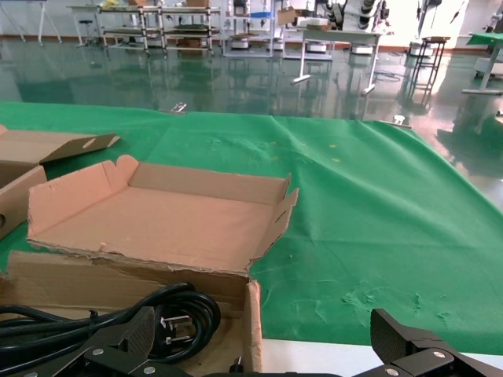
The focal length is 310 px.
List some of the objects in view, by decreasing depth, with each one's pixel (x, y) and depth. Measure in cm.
- white folding table: [44, 14], 472.5 cm
- black stool: [429, 42], 361.8 cm
- open cardboard box: [288, 15], 313.8 cm
- white folding table: [372, 38], 259.0 cm
- open cardboard box: [22, 153], 45.0 cm
- green tablecloth: [380, 219], 38.8 cm
- open cardboard box: [126, 230], 32.7 cm
- black power cable: [38, 337], 22.6 cm

